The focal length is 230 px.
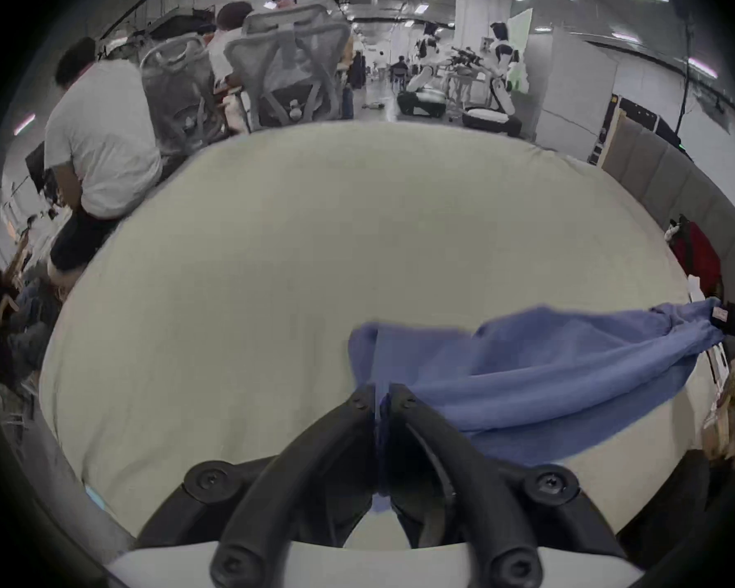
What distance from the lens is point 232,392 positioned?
0.186m

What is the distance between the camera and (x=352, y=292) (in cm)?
25.4

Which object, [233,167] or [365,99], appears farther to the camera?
[365,99]

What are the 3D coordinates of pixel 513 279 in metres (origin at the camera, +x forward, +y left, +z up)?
(0.261, -0.186, 0.018)

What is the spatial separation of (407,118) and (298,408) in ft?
11.330

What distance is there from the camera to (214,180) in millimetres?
486

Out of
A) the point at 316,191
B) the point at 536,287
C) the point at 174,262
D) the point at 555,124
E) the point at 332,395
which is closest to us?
the point at 332,395

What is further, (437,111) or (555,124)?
(437,111)

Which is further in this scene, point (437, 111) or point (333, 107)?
point (437, 111)

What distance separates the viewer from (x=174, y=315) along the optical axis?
0.238 metres

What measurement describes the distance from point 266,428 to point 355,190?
1.234 feet

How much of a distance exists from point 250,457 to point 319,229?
0.949 ft

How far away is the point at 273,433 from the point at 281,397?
33 mm

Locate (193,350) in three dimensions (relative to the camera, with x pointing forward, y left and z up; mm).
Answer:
(211, 194, -63)

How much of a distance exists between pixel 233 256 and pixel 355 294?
0.191 m

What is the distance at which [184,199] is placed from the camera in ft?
1.464

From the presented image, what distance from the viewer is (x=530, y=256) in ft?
0.941

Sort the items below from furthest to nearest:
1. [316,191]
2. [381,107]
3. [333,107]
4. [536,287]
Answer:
1. [381,107]
2. [333,107]
3. [316,191]
4. [536,287]

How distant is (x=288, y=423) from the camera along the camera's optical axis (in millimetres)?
172

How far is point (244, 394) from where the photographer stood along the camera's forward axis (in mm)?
185

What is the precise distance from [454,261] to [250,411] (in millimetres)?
278

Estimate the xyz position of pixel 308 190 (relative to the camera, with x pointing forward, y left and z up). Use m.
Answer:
(0.397, 0.109, 0.190)

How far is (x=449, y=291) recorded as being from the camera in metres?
0.252
